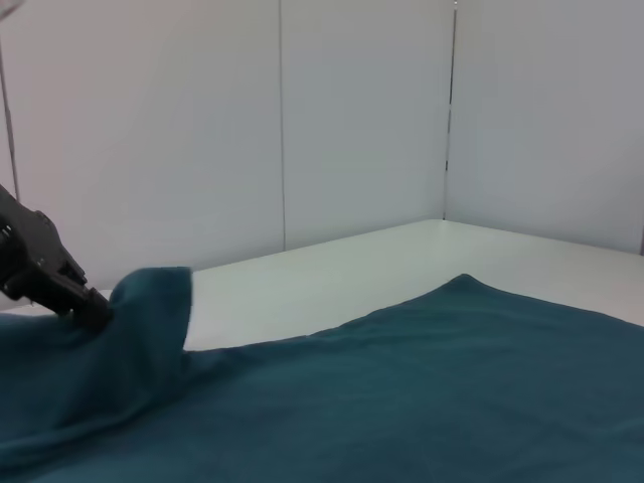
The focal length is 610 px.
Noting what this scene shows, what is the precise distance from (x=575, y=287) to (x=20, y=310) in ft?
2.23

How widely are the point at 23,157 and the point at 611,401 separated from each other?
2.190ft

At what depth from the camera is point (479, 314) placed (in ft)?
2.21

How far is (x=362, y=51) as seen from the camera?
1.02m

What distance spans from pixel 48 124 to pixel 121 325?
37.6cm

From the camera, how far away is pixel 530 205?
1.09 meters

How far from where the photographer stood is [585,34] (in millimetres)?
960

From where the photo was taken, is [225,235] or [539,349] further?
[225,235]

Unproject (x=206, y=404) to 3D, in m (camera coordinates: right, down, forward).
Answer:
(-0.095, 0.126, 0.478)

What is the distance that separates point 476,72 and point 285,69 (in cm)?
39.2

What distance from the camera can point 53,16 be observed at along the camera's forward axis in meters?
0.71

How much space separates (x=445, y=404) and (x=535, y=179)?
689 mm

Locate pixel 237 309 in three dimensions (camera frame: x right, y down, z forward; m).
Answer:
(-0.105, 0.077, 0.709)

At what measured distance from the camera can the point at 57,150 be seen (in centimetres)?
74.7

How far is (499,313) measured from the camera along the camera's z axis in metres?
0.68

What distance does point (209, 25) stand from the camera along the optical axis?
0.83 m

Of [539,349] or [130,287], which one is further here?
[539,349]

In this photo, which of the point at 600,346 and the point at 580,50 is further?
the point at 580,50

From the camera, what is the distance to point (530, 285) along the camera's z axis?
79.3 cm

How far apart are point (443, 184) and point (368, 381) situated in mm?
773

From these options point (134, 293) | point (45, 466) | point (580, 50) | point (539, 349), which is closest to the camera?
point (45, 466)

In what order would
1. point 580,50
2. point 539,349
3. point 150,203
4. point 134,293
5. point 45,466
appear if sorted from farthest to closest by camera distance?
point 580,50
point 150,203
point 539,349
point 134,293
point 45,466

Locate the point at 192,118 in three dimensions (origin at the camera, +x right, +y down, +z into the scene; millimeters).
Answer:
(-189, -174, 850)
